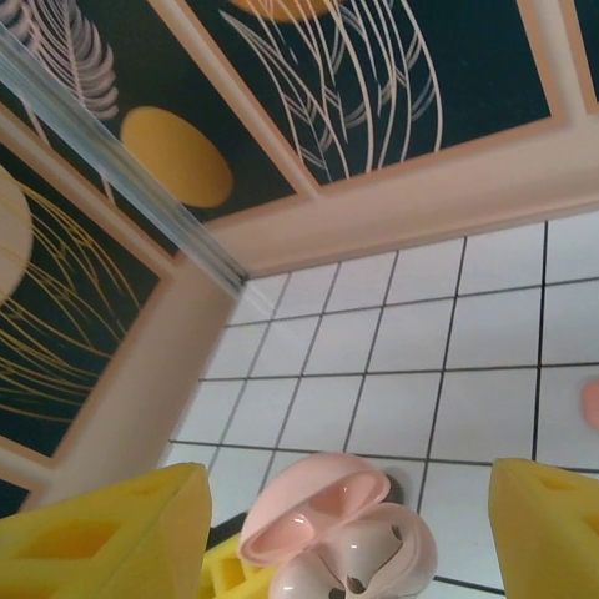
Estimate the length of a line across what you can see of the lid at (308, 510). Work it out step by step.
Physical span: about 2.1 cm
Edge pixels: (284, 471), (324, 534)
Apparent span = sqrt((324 - 284)^2 + (534 - 471)^2) = 75 px
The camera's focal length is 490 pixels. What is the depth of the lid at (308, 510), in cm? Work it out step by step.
Depth = focal length * physical span / apparent span = 490 * 2.1 / 75 = 13.7 cm
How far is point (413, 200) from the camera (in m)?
0.662
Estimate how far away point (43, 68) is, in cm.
65.5
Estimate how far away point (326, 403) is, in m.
0.593
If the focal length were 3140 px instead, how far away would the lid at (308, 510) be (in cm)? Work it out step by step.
Depth = focal length * physical span / apparent span = 3140 * 2.1 / 75 = 87.9 cm
